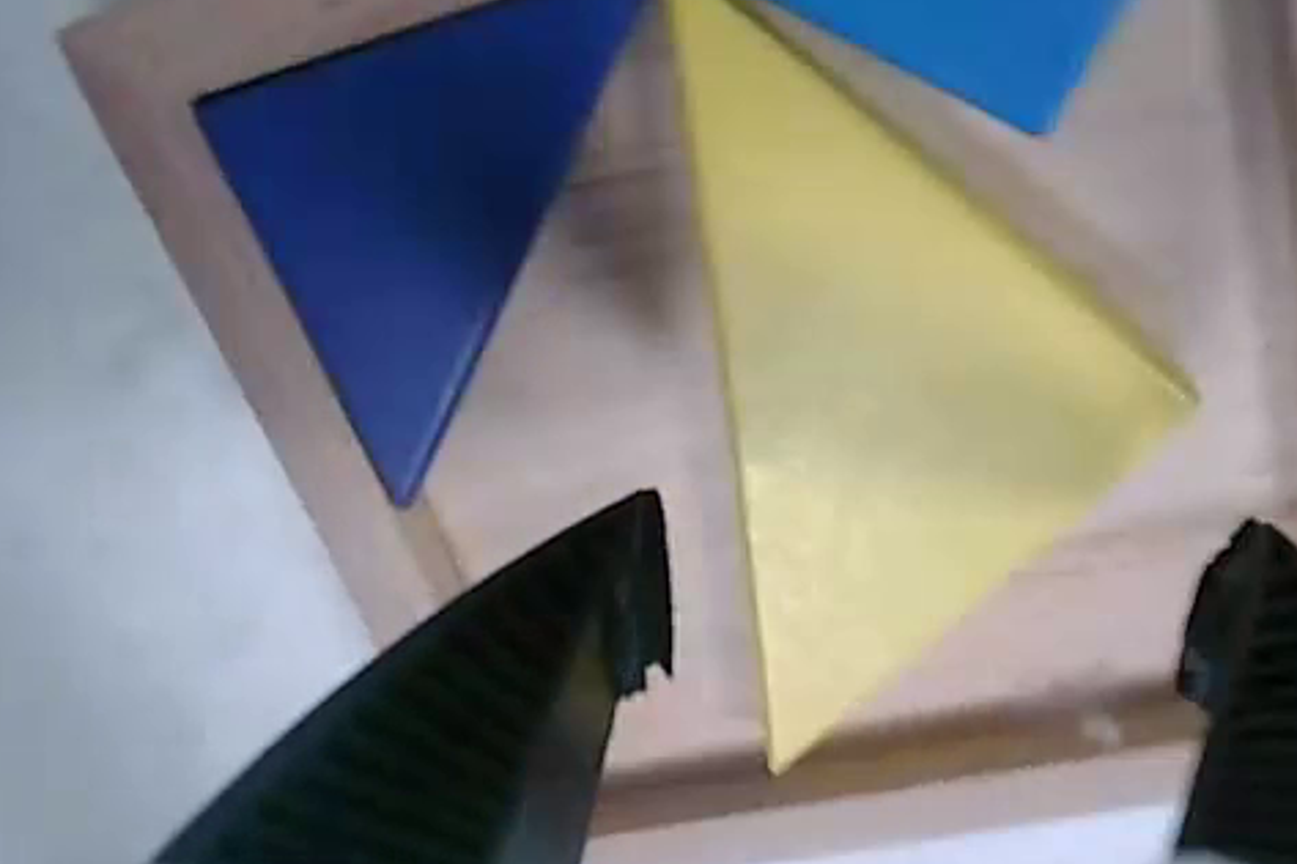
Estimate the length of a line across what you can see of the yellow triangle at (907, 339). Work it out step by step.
Real size ≈ 4.4 cm
Edges: (722, 365), (1110, 311)
Size in the image = √((1110 - 722)² + (365 - 311)²) = 392 px
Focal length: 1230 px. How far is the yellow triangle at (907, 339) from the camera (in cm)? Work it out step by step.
Depth = focal length × real size / size in the image = 1230 × 4.4 / 392 = 13.8 cm
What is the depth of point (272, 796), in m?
0.09
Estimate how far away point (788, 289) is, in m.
0.14
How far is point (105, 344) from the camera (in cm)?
14.7
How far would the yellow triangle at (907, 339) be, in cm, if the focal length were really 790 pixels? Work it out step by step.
Depth = focal length × real size / size in the image = 790 × 4.4 / 392 = 8.9 cm
